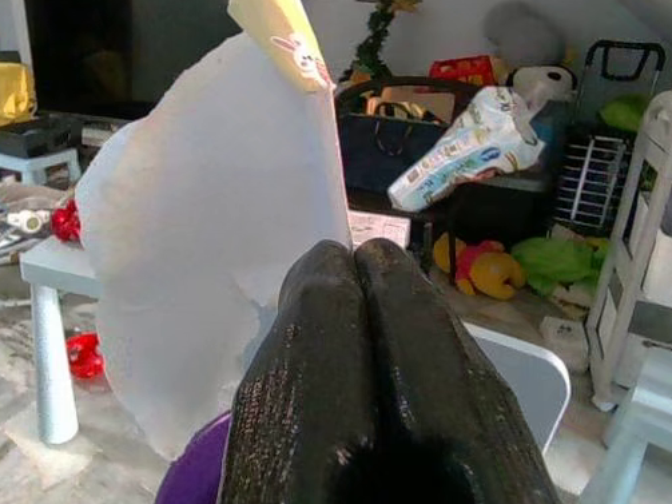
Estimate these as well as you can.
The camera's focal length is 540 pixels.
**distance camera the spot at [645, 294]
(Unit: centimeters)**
132.5 centimeters.

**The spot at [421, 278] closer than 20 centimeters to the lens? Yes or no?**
Yes.

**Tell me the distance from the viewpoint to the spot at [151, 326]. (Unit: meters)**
0.155 meters.

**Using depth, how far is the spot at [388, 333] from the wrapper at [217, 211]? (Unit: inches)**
3.3 inches.

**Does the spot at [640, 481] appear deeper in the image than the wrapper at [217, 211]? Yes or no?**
Yes.

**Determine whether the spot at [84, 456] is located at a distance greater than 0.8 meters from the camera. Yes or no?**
Yes.

